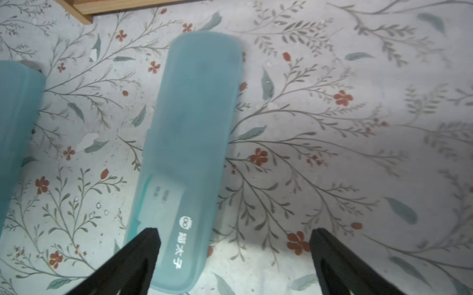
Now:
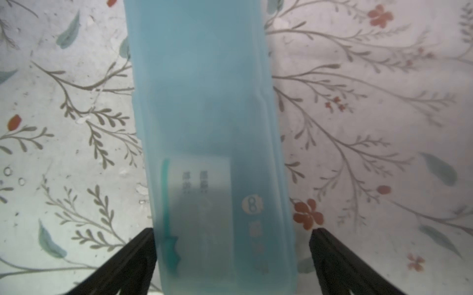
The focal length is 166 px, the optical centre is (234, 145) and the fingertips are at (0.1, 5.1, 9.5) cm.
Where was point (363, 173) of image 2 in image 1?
[339, 212]
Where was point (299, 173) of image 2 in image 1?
[290, 211]
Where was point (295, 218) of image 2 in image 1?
[288, 246]
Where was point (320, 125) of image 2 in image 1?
[303, 176]
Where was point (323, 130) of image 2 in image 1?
[306, 179]
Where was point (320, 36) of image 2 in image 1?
[300, 113]
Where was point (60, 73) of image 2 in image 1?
[132, 142]
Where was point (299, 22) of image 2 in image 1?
[285, 105]
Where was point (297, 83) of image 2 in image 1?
[285, 146]
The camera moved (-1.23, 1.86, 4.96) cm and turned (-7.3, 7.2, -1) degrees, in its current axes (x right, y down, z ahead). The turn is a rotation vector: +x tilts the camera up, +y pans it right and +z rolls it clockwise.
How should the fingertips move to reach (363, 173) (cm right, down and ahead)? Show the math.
Same point in image 1: (339, 212)
Lens distortion: small
Corrected for the turn = (339, 212) rotated by (7.3, -7.2, 1) degrees = (307, 186)
Disparity in x = 307 - 363 = -56 px
Pixels from centre = 307 - 234 = 73 px
Depth = (focal length * move right - pixels from centre * move ahead) / disparity = (166 * (-1.23) - 73 * 4.96) / (-56) = (-204.18 - 362.08) / (-56) = -566.26 / (-56) = 10.1 cm
Right of the camera = (x - centre x) * depth / focal length = (363 - 234) * 10.1 / 166 = 7.8 cm
Down from the camera = (y - centre y) * depth / focal length = (173 - 145) * 10.1 / 166 = 1.7 cm
From the fingertips = (right, down, depth) - fingertips = (7.8, 1.7, 10.1) - (0.1, 5.1, 9.5) = (7.7, -3.4, 0.6) cm
Would the fingertips close on that exact spot? no
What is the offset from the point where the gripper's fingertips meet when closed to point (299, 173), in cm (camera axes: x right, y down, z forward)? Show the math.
Same point in image 1: (290, 211)
Lens distortion: small
Corrected for the turn = (290, 211) rotated by (7.3, -7.2, 1) degrees = (265, 187)
Disparity in x = 265 - 299 = -34 px
Pixels from centre = 265 - 234 = 31 px
Depth = (focal length * move right - pixels from centre * move ahead) / disparity = (166 * (-1.23) - 31 * 4.96) / (-34) = (-204.18 - 153.76) / (-34) = -357.94 / (-34) = 10.5 cm
Right of the camera = (x - centre x) * depth / focal length = (299 - 234) * 10.5 / 166 = 4.1 cm
Down from the camera = (y - centre y) * depth / focal length = (173 - 145) * 10.5 / 166 = 1.8 cm
From the fingertips = (right, down, depth) - fingertips = (4.1, 1.8, 10.5) - (0.1, 5.1, 9.5) = (4.0, -3.3, 1.0) cm
Would the fingertips close on that exact spot? no
